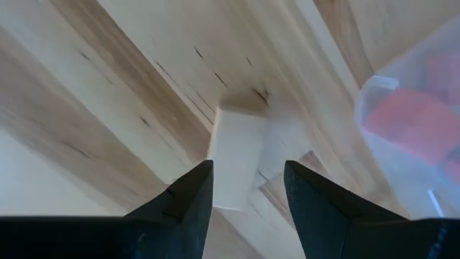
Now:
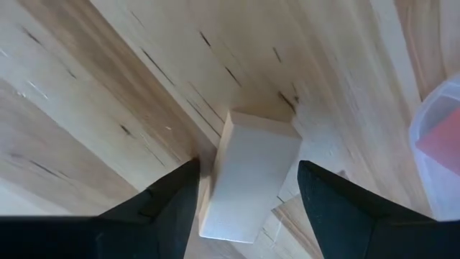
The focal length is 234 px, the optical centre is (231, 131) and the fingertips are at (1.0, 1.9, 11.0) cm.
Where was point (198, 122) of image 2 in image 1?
[196, 114]
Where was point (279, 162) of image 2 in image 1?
[258, 143]
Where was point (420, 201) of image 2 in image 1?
[379, 176]
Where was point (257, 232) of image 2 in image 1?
[245, 204]
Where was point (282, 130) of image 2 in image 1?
[258, 118]
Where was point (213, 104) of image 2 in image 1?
[206, 99]
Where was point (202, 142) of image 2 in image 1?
[199, 129]
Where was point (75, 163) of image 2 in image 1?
[106, 149]
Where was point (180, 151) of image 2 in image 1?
[184, 137]
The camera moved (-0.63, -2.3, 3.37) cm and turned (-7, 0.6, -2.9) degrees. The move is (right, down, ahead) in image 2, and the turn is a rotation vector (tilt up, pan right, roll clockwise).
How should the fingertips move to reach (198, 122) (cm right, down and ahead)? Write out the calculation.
Same point in image 1: (196, 114)
Lens distortion: small
Corrected for the turn = (196, 114) rotated by (7, -0.6, 2.9) degrees = (195, 83)
Disparity in y = 83 − 122 = -39 px
Pixels from centre = 83 − 131 = -48 px
Depth = (focal length × move down − pixels from centre × move ahead) ÷ disparity = (234 × (-2.3) − (-48) × 3.37) ÷ (-39) = (-538.2 − (-161.76)) ÷ (-39) = -376.44 ÷ (-39) = 9.7 cm
Right of the camera = (x − centre x) × depth ÷ focal length = (198 − 231) × 9.7 ÷ 234 = -1.4 cm
Down from the camera = (y − centre y) × depth ÷ focal length = (122 − 131) × 9.7 ÷ 234 = -0.4 cm
Offset = (right, down, depth) − fingertips = (-1.4, -0.4, 9.7) − (1.0, 1.9, 11.0) = (-2.4, -2.3, -1.3) cm
Would closing now pinch that exact spot? no
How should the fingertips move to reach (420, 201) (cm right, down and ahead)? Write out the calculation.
Same point in image 1: (379, 176)
Lens distortion: small
Corrected for the turn = (379, 176) rotated by (7, -0.6, 2.9) degrees = (371, 154)
Disparity in x = 371 − 420 = -49 px
Pixels from centre = 371 − 231 = 140 px
Depth = (focal length × move right − pixels from centre × move ahead) ÷ disparity = (234 × (-0.63) − 140 × 3.37) ÷ (-49) = (-147.42 − 471.8) ÷ (-49) = -619.22 ÷ (-49) = 12.6 cm
Right of the camera ≈ 10.4 cm
Down from the camera ≈ 3.8 cm
Offset = (right, down, depth) − fingertips = (10.4, 3.8, 12.6) − (1.0, 1.9, 11.0) = (9.4, 1.9, 1.6) cm
Would closing now pinch that exact spot? no
